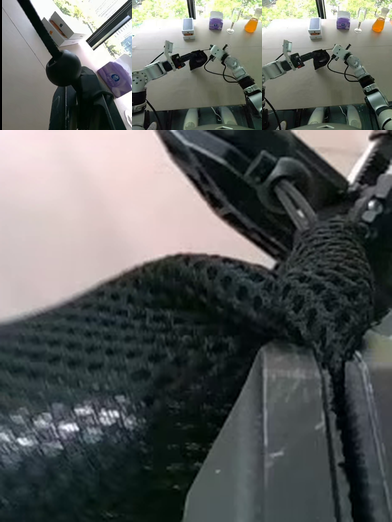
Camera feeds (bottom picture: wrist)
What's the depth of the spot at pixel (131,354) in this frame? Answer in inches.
Around 4.4 inches.
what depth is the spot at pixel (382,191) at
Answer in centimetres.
Around 21.9 centimetres.
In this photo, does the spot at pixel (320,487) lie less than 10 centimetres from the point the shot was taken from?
Yes.
